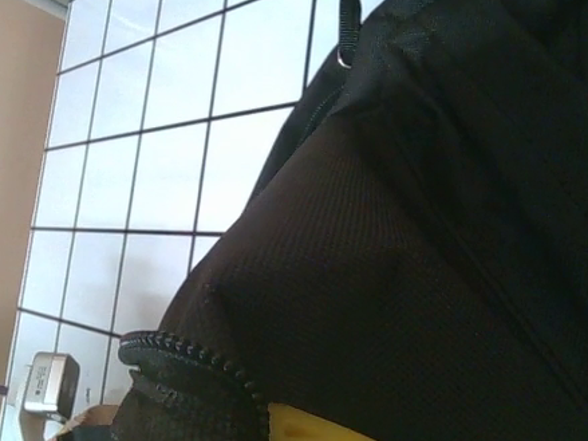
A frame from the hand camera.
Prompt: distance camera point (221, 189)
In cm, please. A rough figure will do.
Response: Approximately 43 centimetres.

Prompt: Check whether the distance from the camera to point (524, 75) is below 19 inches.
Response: Yes.

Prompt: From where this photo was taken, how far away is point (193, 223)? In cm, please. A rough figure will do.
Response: Approximately 45 centimetres.

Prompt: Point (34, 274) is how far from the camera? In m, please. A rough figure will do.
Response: Approximately 0.60 metres.

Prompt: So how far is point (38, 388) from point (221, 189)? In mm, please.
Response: Approximately 203 millimetres.

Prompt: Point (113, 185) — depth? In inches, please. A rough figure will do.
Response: Approximately 21 inches.

